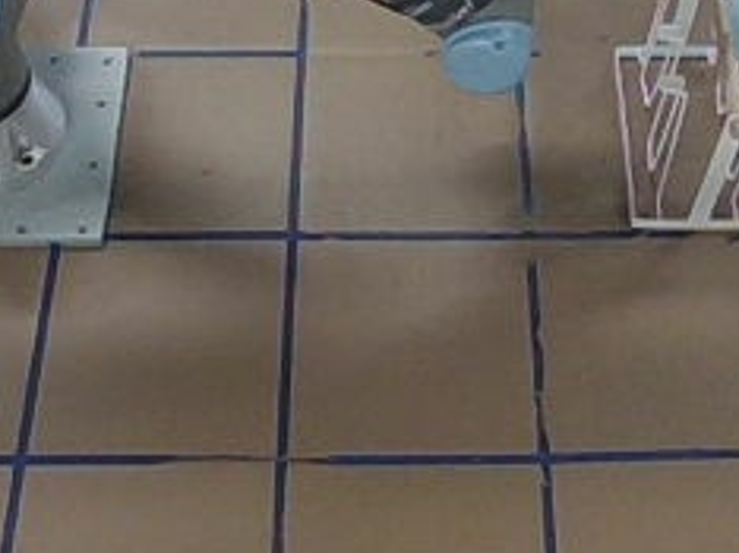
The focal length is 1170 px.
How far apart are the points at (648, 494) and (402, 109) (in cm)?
48.9
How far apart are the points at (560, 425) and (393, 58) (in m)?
0.47
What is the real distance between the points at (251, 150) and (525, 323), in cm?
35.1
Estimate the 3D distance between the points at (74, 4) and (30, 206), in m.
0.29
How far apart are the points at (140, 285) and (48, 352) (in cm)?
10.8
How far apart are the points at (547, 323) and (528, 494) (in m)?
0.18
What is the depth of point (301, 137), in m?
1.24
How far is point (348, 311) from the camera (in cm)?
114.1
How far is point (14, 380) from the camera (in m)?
1.11
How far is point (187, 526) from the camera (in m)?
1.03
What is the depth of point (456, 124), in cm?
125.1
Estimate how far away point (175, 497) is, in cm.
104.8
